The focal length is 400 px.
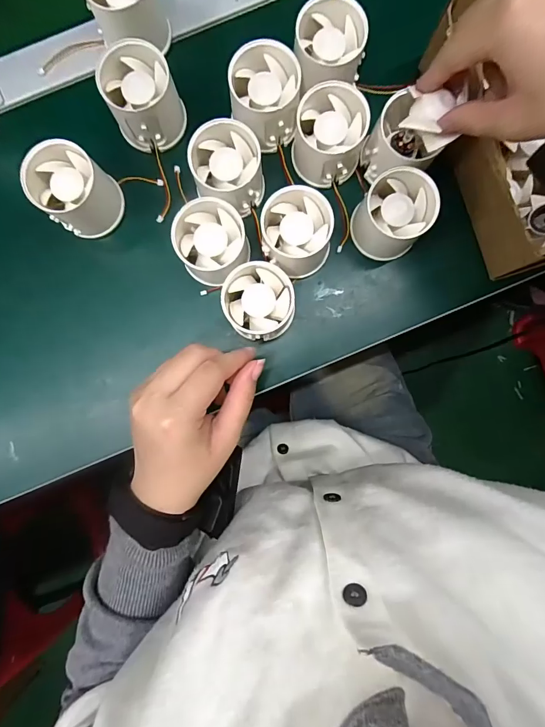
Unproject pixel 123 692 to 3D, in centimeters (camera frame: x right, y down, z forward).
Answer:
(-8.2, 18.1, 21.8)

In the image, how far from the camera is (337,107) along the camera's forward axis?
29.2 cm

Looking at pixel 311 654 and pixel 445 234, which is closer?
pixel 311 654

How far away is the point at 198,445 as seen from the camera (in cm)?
23.2

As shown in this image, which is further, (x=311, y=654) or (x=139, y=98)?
(x=139, y=98)

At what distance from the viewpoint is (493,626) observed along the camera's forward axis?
0.603ft

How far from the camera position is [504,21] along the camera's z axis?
7.01 inches

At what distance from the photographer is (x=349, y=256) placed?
33.2 centimetres

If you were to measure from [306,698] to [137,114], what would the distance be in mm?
369

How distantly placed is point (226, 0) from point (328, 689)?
0.48m

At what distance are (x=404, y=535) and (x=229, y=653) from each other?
0.11 meters

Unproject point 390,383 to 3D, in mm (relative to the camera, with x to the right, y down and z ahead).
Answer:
(157, 27, 526)

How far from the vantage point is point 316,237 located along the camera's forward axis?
292 mm

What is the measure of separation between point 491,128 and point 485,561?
23.2 centimetres

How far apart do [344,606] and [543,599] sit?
93 millimetres

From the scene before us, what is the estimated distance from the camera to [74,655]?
0.948ft

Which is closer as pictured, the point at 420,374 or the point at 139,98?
the point at 139,98

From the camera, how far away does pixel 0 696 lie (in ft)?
2.91

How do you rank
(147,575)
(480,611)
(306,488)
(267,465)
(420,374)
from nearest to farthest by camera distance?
(480,611), (147,575), (306,488), (267,465), (420,374)

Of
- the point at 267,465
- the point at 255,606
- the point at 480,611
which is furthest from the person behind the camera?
the point at 267,465

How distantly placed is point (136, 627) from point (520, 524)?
25.6cm

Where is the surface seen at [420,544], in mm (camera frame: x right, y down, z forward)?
(84, 103, 226)

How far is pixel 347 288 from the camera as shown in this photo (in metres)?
0.33
